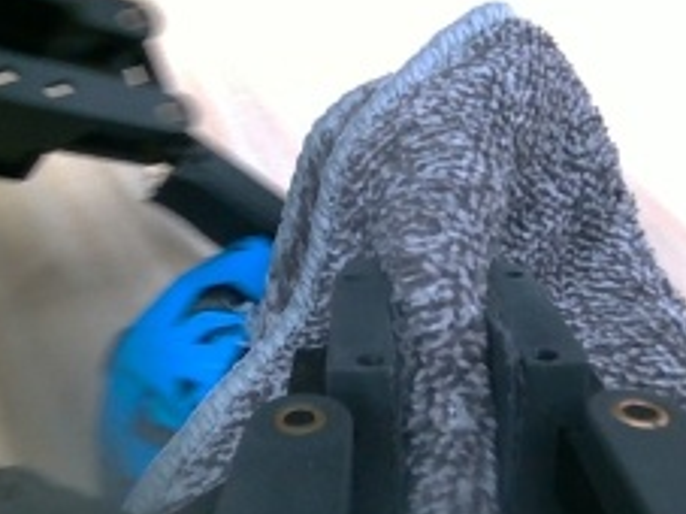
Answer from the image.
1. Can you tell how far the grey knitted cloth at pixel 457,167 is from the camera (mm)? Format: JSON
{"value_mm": 87}
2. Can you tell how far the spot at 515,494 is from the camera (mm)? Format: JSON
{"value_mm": 69}
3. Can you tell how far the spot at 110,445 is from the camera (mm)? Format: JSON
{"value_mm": 138}
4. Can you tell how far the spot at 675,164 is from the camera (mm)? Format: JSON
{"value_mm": 182}
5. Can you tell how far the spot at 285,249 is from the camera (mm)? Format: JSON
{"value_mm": 110}
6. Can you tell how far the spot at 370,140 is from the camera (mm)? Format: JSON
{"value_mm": 95}
